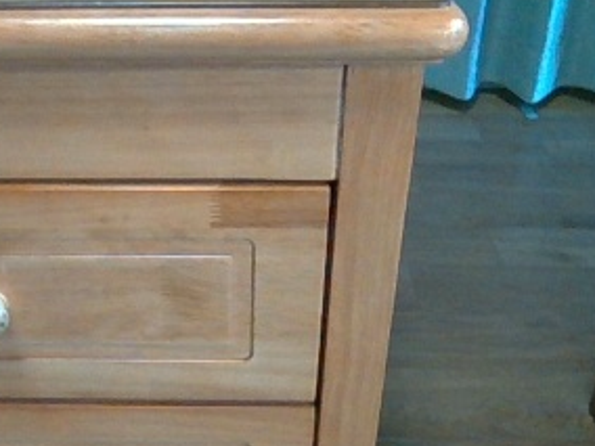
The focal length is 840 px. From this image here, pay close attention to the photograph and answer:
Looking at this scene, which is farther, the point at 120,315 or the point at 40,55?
the point at 120,315

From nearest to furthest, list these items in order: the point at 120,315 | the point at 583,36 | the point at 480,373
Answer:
1. the point at 120,315
2. the point at 480,373
3. the point at 583,36

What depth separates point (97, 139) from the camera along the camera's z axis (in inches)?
16.07

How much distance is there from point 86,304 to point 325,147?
15.9 cm

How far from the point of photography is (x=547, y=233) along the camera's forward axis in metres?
1.17

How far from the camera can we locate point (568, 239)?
115.7cm

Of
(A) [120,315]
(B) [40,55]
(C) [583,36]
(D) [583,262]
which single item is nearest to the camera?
(B) [40,55]

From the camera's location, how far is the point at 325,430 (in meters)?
0.51

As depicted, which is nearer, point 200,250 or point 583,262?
point 200,250

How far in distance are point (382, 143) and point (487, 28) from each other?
113.4 cm

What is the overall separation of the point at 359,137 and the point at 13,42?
0.555 ft

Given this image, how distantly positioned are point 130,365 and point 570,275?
74.4cm

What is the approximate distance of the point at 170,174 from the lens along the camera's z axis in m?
0.42

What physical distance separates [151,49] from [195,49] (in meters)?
0.02

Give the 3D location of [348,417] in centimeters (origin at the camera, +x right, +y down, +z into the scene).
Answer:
(3.0, 11.8, 50.6)

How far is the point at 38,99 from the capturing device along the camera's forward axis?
1.299 feet

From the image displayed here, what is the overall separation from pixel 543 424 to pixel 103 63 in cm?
63.5

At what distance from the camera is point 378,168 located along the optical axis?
42.3cm

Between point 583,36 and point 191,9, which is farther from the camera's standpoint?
point 583,36

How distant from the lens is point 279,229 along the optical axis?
438 millimetres

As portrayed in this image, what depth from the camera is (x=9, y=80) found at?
391 mm

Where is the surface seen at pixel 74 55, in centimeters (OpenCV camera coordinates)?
(-10.3, -7.7, 37.8)

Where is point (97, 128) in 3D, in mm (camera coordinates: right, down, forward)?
(-99, -47, 406)
